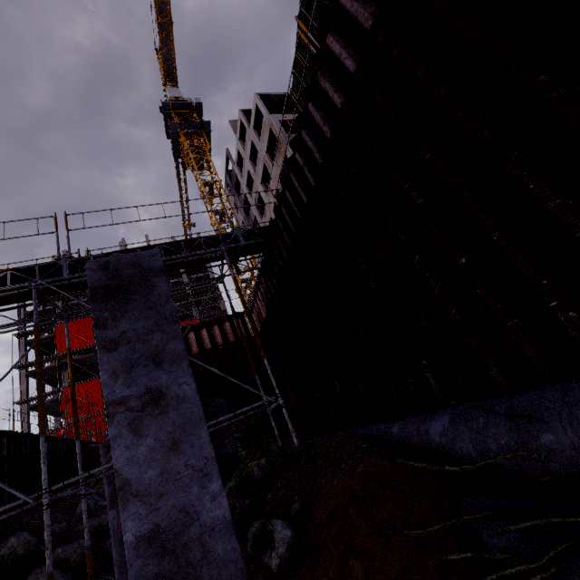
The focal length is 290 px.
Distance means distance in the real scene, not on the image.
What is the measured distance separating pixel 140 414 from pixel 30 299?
24.5 feet

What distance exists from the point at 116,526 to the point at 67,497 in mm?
13646

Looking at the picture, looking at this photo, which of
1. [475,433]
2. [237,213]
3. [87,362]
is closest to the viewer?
[475,433]

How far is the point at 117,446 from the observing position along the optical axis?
1924 mm

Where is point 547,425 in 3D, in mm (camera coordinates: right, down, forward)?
(1995, 1048, 2244)

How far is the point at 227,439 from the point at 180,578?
6762 mm

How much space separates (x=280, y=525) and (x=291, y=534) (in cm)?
21

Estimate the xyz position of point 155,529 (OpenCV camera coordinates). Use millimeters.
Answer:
(-819, 1459, 1766)

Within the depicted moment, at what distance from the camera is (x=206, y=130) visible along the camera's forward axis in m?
41.4

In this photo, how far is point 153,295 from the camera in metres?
2.49

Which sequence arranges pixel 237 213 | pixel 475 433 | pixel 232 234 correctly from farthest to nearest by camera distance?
1. pixel 237 213
2. pixel 232 234
3. pixel 475 433

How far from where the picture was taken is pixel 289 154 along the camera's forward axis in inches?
1019

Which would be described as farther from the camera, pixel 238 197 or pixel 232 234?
pixel 238 197

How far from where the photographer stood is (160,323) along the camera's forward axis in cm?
239

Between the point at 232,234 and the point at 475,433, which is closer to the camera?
the point at 475,433

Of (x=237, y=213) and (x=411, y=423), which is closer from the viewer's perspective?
(x=411, y=423)

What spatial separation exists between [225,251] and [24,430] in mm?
38884

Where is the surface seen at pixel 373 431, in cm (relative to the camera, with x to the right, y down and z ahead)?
(139, 235, 480)

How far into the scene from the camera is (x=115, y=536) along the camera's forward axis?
21.4 feet

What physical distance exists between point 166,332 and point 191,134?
1847 inches

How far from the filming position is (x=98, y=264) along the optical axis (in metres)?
2.52

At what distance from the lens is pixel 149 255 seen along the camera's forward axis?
2.67 metres

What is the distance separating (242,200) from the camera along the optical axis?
136 feet
